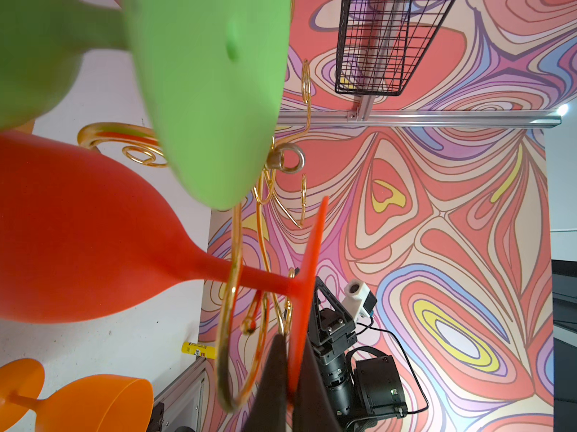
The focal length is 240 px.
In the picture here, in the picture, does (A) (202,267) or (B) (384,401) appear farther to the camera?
(B) (384,401)

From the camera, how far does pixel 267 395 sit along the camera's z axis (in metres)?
0.07

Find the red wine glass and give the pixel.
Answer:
(47,231)

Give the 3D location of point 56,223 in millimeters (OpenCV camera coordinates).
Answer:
(-84, 2, 85)

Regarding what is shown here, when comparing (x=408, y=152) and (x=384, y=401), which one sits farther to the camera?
(x=408, y=152)

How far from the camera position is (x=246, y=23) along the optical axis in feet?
0.20

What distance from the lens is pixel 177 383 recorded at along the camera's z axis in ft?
2.04

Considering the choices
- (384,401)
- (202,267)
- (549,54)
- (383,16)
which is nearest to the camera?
(202,267)

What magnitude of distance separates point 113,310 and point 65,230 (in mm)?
36

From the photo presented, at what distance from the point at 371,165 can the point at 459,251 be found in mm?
326

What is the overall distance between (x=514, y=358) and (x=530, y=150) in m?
0.52

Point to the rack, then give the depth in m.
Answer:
[234, 299], 0.098 m

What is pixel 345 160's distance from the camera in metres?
0.75

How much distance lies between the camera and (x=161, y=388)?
0.56m

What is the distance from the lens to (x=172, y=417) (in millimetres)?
608

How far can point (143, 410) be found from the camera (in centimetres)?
28.8

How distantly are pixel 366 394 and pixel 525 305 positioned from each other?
1.843ft

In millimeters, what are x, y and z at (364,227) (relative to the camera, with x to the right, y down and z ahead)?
(226, 32, 723)

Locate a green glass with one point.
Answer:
(211,94)

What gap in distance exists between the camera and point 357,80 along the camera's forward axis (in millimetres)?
588
